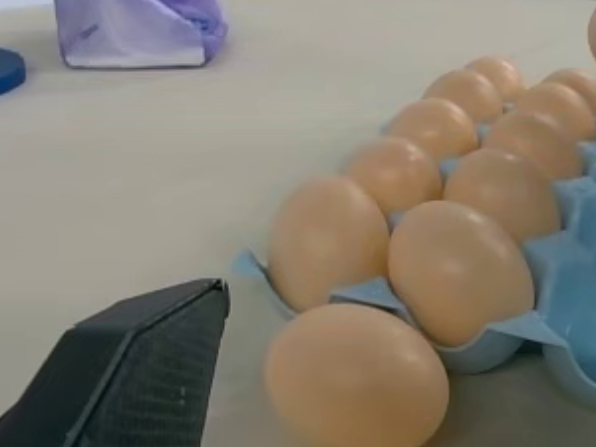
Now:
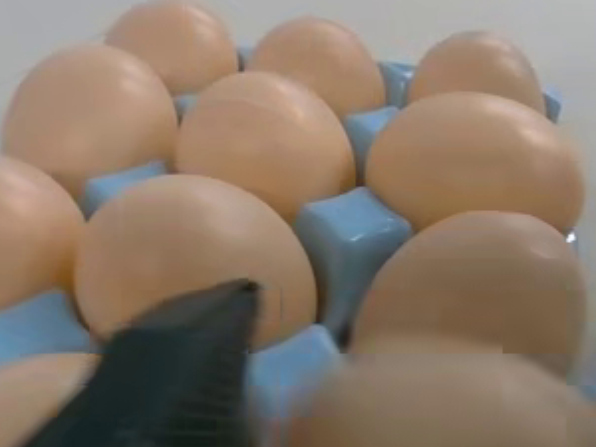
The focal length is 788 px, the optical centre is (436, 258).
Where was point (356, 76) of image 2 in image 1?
out of view
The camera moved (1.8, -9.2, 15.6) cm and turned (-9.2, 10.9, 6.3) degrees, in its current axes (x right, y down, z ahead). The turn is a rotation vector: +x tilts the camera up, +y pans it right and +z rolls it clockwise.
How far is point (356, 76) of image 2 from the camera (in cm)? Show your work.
Same point in image 1: out of view, so can't triangulate
Estimated depth: about 21.8 cm
